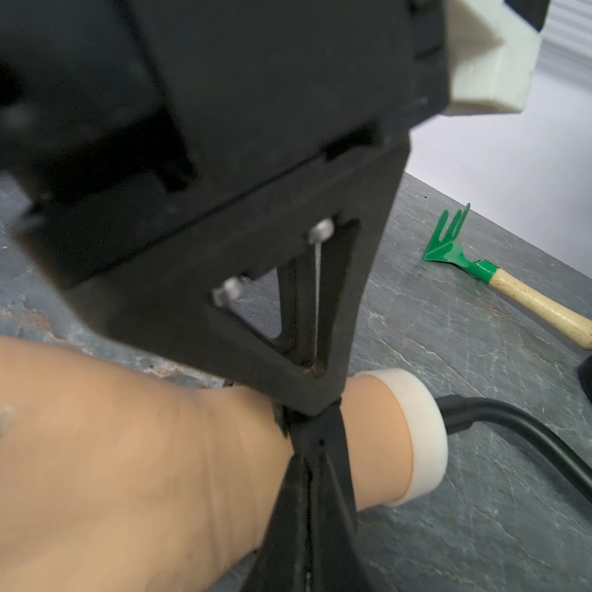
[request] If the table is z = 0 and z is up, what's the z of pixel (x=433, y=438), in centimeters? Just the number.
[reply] 4.6
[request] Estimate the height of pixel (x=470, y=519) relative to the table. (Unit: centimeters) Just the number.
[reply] 0.0
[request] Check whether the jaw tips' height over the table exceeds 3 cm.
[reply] yep
